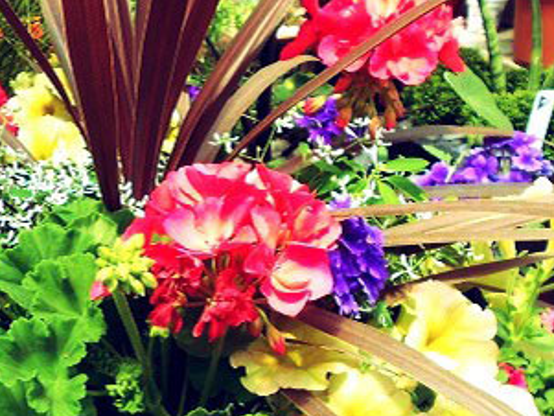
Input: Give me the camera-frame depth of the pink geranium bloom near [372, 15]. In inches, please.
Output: approximately 40.1 in
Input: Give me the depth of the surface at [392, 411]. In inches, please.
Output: approximately 35.8 in
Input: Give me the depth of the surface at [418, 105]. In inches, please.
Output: approximately 67.8 in
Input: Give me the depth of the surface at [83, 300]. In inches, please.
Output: approximately 35.9 in
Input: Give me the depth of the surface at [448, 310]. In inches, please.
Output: approximately 36.9 in
